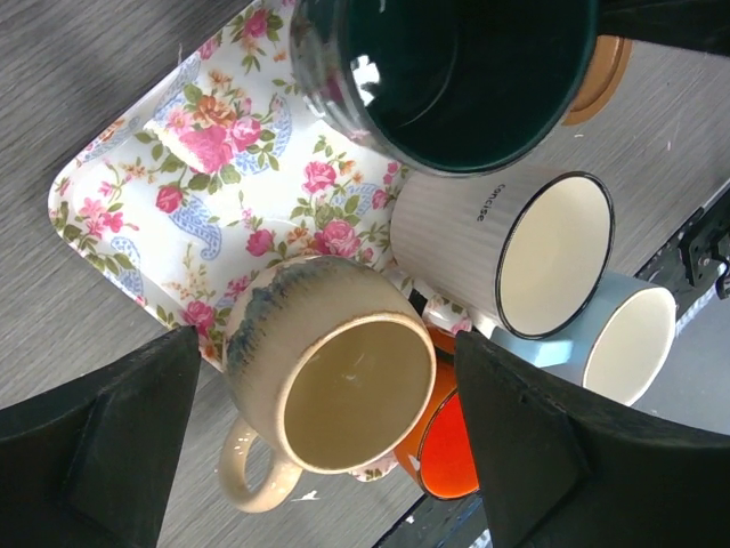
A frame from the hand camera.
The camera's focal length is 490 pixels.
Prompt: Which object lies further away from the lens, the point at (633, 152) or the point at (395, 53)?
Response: The point at (633, 152)

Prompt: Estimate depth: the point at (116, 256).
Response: Roughly 0.230 m

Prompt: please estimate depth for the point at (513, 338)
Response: Roughly 0.269 m

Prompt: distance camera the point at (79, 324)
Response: Roughly 0.238 m

